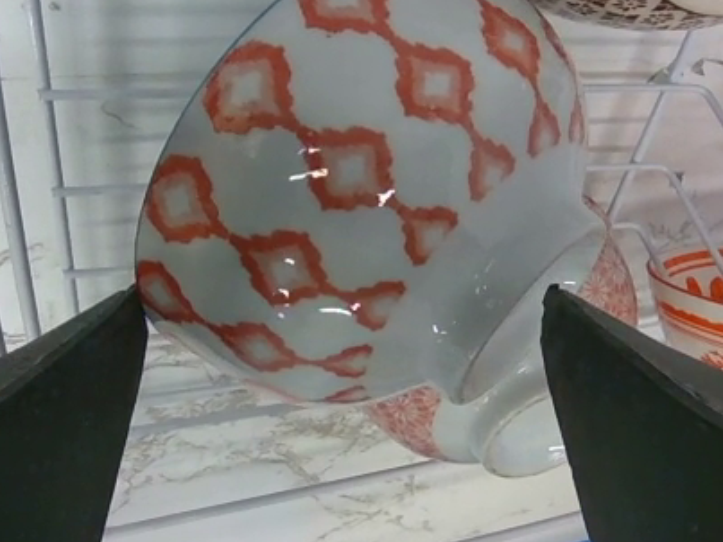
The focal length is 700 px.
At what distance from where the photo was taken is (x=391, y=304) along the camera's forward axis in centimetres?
12.4

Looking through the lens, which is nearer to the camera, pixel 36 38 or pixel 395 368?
pixel 395 368

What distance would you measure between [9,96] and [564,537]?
474 millimetres

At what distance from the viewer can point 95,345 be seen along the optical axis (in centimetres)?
12.3

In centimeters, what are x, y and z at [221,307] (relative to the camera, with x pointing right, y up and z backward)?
(-2.5, -0.6, -12.4)

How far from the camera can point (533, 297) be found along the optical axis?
0.133 metres

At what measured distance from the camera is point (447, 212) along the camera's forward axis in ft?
0.393

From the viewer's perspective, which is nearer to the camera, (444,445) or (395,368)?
(395,368)

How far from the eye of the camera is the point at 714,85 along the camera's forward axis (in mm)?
266

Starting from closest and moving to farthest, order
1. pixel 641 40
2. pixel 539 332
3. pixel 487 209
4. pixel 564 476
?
pixel 487 209
pixel 539 332
pixel 641 40
pixel 564 476

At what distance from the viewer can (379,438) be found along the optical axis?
352 mm

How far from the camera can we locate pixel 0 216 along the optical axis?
206 mm

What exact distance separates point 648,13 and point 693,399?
87 millimetres

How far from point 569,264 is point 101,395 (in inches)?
3.56

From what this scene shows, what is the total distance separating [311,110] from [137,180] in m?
0.117

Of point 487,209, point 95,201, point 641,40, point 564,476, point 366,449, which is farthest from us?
point 564,476

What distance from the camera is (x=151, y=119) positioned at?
200 mm

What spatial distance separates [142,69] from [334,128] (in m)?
0.100

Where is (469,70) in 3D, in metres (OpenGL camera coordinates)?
(0.018, 0.034, -0.118)

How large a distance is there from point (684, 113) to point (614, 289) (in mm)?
91

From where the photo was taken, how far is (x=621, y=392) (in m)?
0.108

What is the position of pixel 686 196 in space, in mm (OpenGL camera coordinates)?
(139, 32, -300)

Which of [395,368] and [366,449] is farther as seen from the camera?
[366,449]
